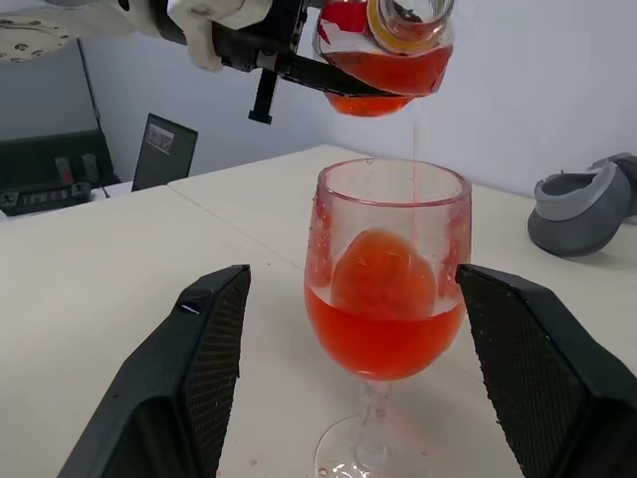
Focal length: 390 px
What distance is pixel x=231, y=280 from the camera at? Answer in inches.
3.5
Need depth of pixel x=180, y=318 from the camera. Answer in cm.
7.2
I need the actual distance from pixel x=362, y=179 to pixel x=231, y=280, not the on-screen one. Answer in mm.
118
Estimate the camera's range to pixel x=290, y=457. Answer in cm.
24.0
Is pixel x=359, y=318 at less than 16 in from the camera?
Yes
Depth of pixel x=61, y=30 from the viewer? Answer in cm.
23.2
